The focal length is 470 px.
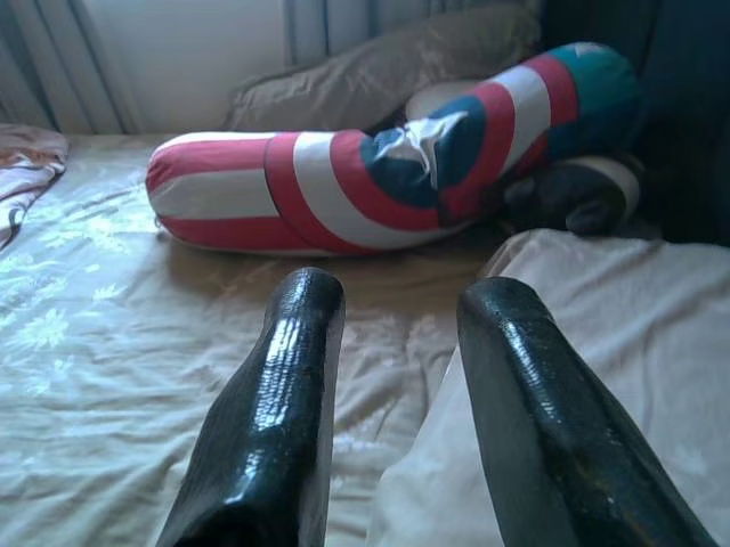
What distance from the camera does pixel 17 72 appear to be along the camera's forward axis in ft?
4.252

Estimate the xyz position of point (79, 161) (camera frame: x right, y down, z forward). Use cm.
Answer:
(-78.5, -30.3, 120.9)

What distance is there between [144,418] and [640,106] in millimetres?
897

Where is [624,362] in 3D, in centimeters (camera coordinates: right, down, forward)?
(24.8, 8.8, 44.8)

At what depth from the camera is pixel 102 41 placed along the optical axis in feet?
4.143

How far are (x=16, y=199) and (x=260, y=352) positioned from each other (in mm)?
1159

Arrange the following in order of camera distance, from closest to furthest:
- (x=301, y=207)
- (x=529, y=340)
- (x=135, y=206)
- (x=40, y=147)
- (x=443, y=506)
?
(x=529, y=340) → (x=443, y=506) → (x=301, y=207) → (x=135, y=206) → (x=40, y=147)

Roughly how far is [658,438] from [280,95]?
45.98 inches

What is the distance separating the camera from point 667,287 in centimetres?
54.5

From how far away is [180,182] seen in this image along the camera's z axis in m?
0.749

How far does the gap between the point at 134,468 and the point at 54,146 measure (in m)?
1.080

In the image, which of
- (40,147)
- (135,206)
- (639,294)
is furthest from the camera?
(40,147)

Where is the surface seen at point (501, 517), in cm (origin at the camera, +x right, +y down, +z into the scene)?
(2.3, 4.3, 8.1)

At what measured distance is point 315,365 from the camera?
2.67 inches

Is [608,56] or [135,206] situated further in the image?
[135,206]

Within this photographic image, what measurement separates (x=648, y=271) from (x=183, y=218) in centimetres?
70.0

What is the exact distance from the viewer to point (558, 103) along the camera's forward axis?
0.724 metres

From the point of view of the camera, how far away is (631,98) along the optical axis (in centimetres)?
75.4

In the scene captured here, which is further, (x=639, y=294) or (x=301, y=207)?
(x=301, y=207)

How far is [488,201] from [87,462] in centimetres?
65.2

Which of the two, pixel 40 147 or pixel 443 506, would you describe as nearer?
pixel 443 506

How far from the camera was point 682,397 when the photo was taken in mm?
404

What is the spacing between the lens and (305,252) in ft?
2.560
